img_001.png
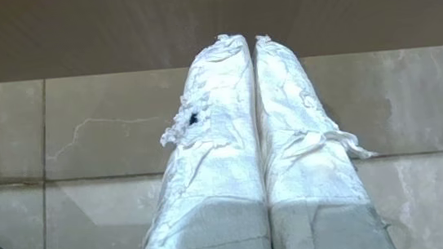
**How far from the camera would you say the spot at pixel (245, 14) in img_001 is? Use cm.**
35.9

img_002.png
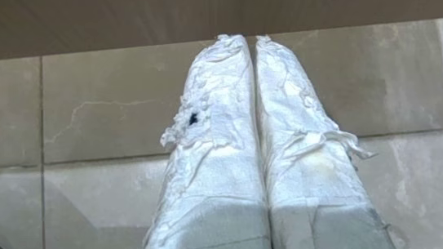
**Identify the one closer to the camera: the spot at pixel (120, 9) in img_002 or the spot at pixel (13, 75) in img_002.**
spot at pixel (120, 9) in img_002

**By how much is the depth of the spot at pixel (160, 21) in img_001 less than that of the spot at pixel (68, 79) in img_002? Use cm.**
30.7

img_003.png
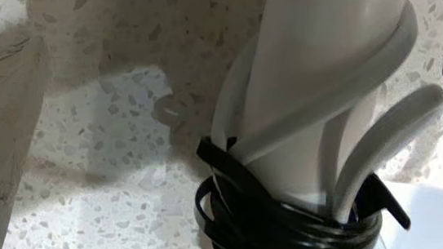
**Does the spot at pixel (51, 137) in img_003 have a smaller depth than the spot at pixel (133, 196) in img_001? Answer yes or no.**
yes

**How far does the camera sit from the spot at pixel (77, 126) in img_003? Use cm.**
21.4

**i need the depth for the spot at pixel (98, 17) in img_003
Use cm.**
19.7

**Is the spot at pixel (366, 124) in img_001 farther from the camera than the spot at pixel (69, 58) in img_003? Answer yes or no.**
yes

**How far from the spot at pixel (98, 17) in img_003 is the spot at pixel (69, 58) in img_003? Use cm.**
2.0

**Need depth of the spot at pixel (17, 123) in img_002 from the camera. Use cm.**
65.9

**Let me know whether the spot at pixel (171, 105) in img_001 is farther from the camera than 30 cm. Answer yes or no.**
yes

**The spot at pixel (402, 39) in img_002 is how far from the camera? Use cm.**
68.2

